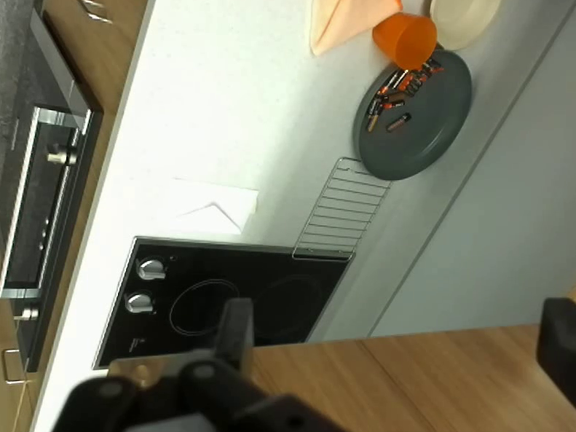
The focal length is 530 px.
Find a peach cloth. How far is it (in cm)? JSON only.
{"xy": [349, 13], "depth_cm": 72.7}
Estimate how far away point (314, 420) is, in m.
0.092
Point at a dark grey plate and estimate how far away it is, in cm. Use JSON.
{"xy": [440, 137], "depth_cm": 96.4}
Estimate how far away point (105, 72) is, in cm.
72.7
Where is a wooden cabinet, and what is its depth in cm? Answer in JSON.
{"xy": [425, 378], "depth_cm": 37.2}
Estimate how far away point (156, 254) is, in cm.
83.7
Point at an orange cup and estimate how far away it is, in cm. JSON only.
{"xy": [405, 41], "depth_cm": 75.7}
